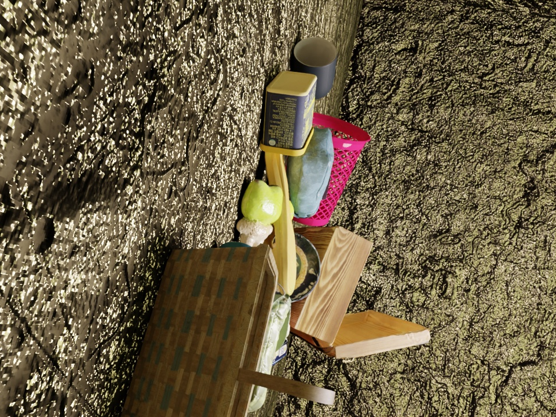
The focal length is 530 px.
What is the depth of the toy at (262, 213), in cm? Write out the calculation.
Edge pixels: (273, 186), (250, 246)
True size ≈ 10.3 cm
Apparent size = √((273 - 250)² + (246 - 186)²) = 64 px
Distance from the camera = focal length × true size / apparent size = 530 × 10.3 / 64 = 85.3 cm
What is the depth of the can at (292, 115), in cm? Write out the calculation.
Edge pixels: (293, 71), (285, 148)
True size ≈ 13.1 cm
Apparent size = √((293 - 285)² + (148 - 71)²) = 77 px
Distance from the camera = focal length × true size / apparent size = 530 × 13.1 / 77 = 90.2 cm
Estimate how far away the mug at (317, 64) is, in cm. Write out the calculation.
Edge pixels: (316, 37), (317, 99)
True size ≈ 12.5 cm
Apparent size = √((317 - 316)² + (99 - 37)²) = 62 px
Distance from the camera = focal length × true size / apparent size = 530 × 12.5 / 62 = 106.9 cm
